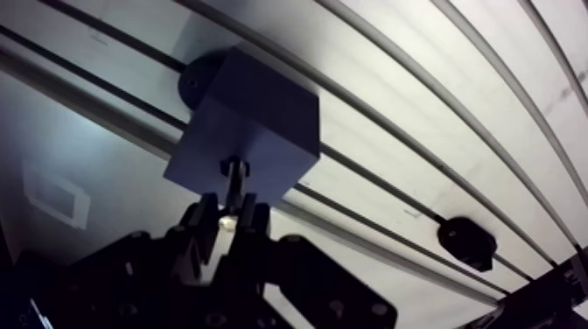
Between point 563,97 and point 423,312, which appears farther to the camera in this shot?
point 423,312

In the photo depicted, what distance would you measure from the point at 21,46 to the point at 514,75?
1.378 feet

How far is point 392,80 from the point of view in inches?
9.09

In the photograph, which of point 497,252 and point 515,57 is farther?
point 497,252

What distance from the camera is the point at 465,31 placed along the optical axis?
0.205m

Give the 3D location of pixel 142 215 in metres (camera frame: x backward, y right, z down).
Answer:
(-0.338, -0.161, 0.046)

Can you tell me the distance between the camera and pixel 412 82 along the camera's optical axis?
23.1 cm

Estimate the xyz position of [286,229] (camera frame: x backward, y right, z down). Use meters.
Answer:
(-0.337, -0.004, 0.057)

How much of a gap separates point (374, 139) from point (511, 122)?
0.127m

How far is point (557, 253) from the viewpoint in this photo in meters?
0.385

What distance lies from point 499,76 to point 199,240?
0.240 meters

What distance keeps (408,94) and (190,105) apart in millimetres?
165

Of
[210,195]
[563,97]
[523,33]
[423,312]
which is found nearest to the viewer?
[210,195]

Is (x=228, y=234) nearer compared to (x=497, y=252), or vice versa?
(x=228, y=234)

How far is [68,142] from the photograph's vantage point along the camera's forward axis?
0.271m

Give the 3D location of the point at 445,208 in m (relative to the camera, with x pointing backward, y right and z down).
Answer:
(-0.322, 0.161, 0.036)

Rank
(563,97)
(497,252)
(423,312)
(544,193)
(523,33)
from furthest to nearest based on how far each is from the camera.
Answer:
(423,312) > (497,252) > (544,193) > (563,97) > (523,33)

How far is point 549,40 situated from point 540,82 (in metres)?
0.037

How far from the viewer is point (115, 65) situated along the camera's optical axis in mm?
230

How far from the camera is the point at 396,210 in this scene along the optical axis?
1.070 feet

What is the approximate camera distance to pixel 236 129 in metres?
0.184

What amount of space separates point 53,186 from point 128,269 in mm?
296

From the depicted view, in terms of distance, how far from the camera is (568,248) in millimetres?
376
